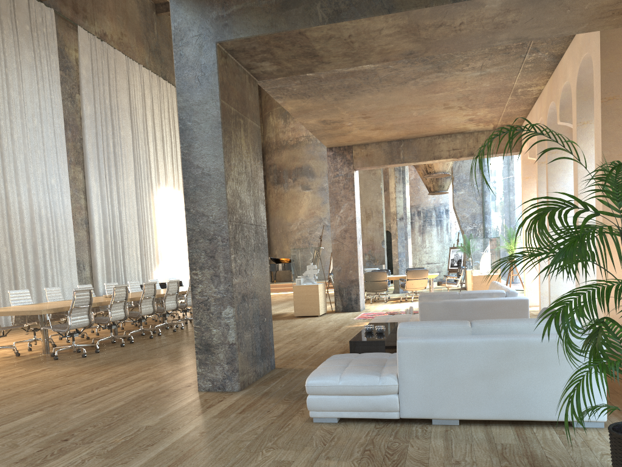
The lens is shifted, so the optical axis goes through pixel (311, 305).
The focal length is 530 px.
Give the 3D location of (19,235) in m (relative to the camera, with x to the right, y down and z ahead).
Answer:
(-7.36, -1.79, 13.50)

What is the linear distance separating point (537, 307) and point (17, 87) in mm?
13678

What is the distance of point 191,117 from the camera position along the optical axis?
16.5ft

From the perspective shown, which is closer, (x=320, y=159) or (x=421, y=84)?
(x=421, y=84)

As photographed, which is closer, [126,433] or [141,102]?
[126,433]

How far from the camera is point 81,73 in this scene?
16.1 metres

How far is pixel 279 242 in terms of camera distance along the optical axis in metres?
27.4

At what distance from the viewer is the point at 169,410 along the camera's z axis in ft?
15.1

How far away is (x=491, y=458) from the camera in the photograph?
3.12m

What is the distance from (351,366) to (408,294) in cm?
1217

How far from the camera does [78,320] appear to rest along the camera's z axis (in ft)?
26.2

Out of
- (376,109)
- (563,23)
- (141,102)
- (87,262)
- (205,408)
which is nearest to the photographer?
(205,408)

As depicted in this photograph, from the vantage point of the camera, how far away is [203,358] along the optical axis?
17.1 feet

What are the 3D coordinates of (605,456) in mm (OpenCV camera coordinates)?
(1682, 862, 3045)

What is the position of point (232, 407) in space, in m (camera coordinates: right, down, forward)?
(-0.67, 0.87, 4.60)

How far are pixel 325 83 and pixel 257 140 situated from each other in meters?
2.62

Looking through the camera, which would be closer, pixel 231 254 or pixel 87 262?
pixel 231 254

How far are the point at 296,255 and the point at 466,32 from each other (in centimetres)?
3428

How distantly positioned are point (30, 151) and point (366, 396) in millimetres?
13574

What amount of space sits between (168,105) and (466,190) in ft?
39.5

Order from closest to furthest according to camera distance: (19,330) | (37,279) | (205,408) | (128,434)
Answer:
(128,434) < (205,408) < (19,330) < (37,279)

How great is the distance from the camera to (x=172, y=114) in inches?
847

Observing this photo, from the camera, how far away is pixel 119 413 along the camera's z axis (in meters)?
4.61
